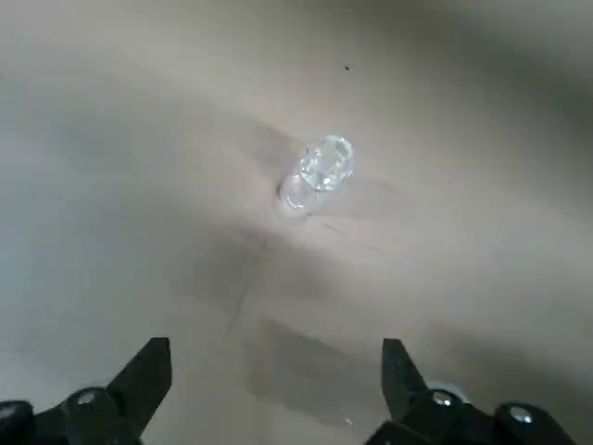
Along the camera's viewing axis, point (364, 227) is 10 in out.
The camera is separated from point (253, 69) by 10 in.
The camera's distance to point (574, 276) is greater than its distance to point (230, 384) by 2 in.
